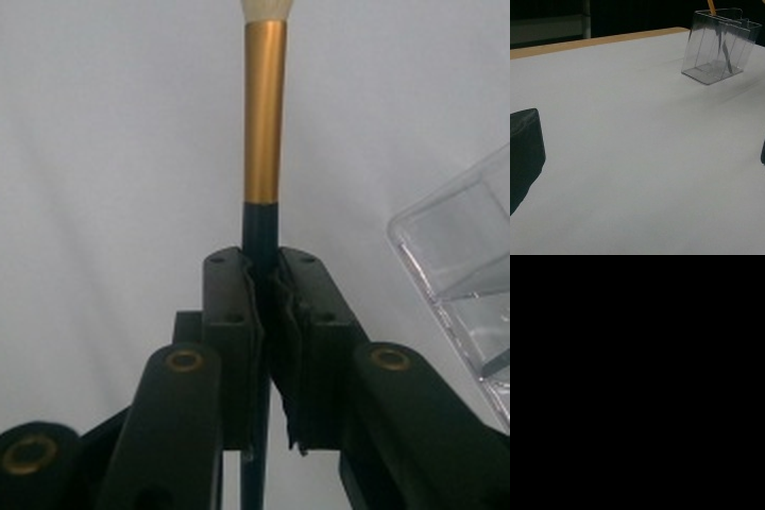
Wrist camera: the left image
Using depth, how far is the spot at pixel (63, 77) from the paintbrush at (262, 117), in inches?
approx. 7.2 in

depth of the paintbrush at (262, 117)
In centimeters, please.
approx. 8.0 cm

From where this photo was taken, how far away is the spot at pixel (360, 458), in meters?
approx. 0.067 m

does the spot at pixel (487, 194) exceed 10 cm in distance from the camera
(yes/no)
yes

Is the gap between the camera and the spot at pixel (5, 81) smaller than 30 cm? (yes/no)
yes

